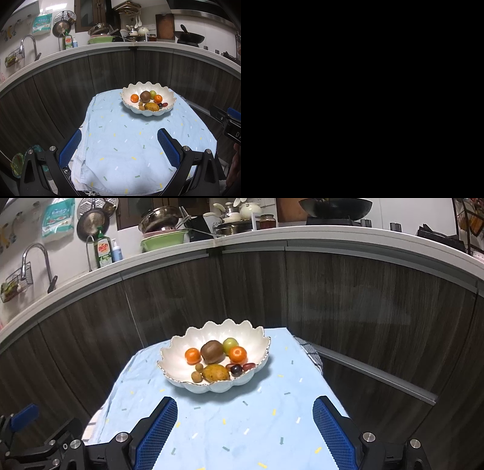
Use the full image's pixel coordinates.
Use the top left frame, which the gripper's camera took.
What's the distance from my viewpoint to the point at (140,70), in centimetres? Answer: I'd say 81.7 centimetres.
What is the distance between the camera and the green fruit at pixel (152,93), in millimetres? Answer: 492 millimetres or so.
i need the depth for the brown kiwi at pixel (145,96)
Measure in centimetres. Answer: Somewhere near 46.4 centimetres.
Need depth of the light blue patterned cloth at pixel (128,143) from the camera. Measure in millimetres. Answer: About 301 millimetres from the camera.
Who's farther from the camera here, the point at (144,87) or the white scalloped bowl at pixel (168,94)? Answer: The point at (144,87) is farther.
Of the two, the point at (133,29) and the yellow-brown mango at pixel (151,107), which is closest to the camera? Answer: The yellow-brown mango at pixel (151,107) is nearer the lens.
